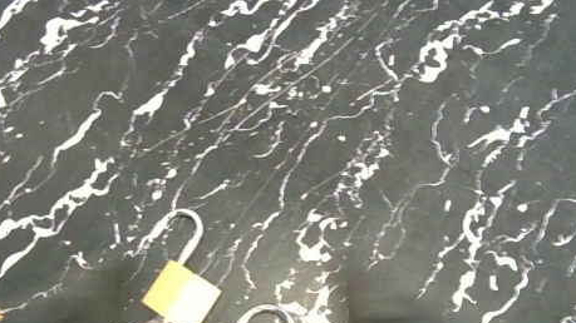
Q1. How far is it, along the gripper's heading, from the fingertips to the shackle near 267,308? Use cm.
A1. 11.9 cm

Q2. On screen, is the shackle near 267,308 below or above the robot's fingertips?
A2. Below

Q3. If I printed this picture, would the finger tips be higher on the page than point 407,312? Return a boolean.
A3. True

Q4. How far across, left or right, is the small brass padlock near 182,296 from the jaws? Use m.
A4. Left 0.048 m

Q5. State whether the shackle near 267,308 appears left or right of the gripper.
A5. Right

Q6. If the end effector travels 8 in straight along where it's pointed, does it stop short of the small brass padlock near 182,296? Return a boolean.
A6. False

